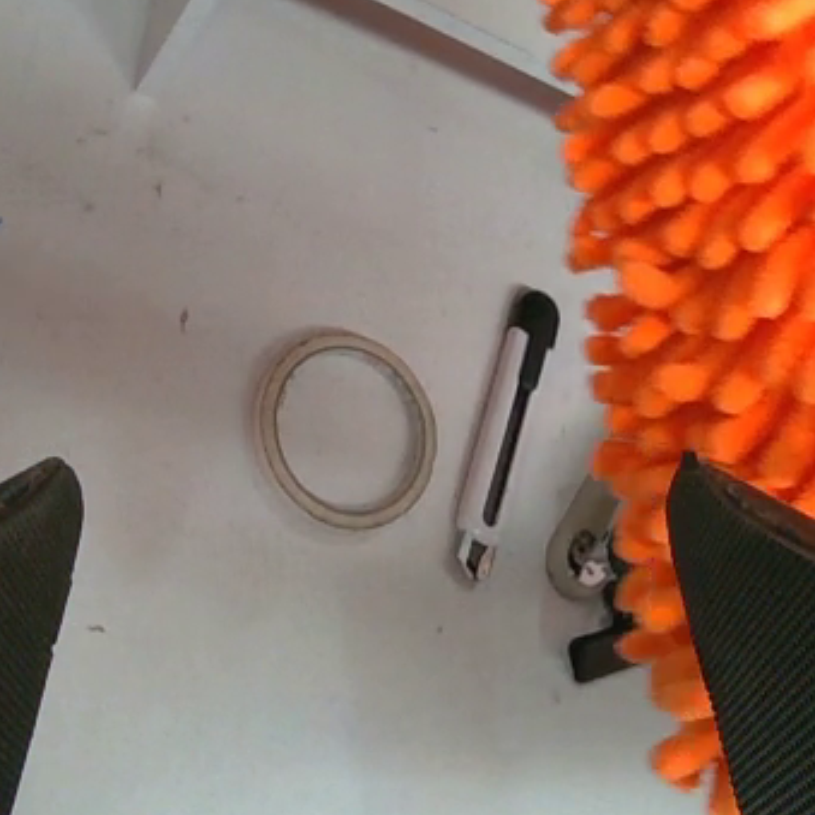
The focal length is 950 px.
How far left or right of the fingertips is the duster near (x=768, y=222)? 6.7 centimetres right
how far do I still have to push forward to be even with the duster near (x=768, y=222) 3.8 centimetres
